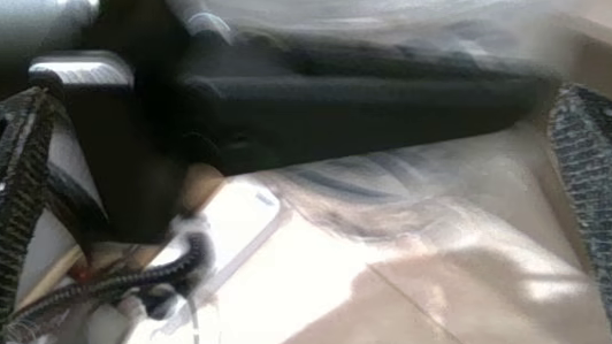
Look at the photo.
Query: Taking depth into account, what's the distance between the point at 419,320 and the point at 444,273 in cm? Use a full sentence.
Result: The distance of the point at 419,320 from the point at 444,273 is about 5.8 cm.
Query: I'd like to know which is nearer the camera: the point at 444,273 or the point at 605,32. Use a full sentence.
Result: Between the point at 444,273 and the point at 605,32, the lens is nearest to the point at 605,32.
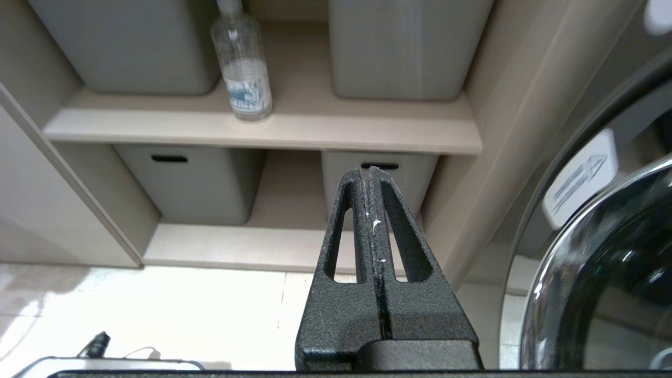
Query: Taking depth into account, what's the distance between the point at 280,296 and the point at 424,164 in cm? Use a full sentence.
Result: The distance of the point at 280,296 from the point at 424,164 is about 47.4 cm.
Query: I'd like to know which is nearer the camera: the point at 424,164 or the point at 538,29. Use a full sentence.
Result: Between the point at 424,164 and the point at 538,29, the lens is nearest to the point at 538,29.
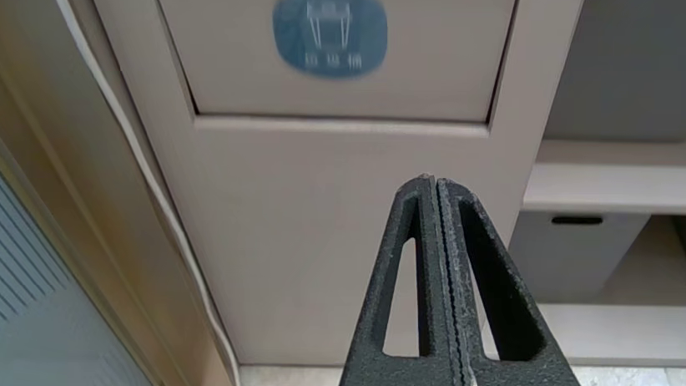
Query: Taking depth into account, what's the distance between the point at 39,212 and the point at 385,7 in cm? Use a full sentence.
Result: The distance of the point at 39,212 from the point at 385,7 is about 39.1 cm.
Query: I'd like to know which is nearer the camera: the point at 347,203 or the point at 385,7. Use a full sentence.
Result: Between the point at 347,203 and the point at 385,7, the lens is nearest to the point at 385,7.
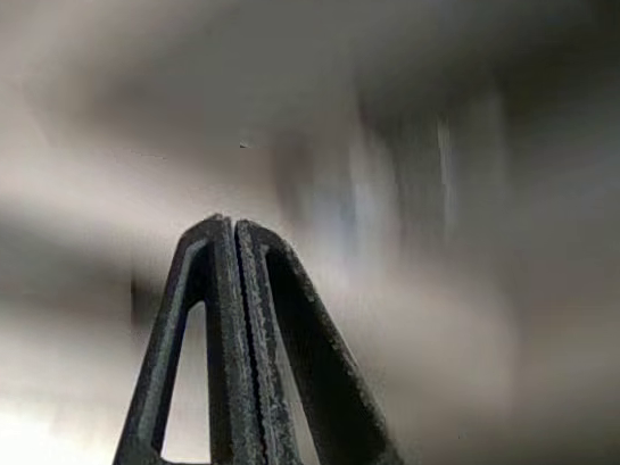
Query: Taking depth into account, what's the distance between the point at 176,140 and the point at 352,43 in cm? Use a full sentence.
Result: The distance of the point at 176,140 from the point at 352,43 is about 16.5 cm.
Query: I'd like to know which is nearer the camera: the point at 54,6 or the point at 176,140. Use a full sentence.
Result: Between the point at 54,6 and the point at 176,140, the lens is nearest to the point at 54,6.
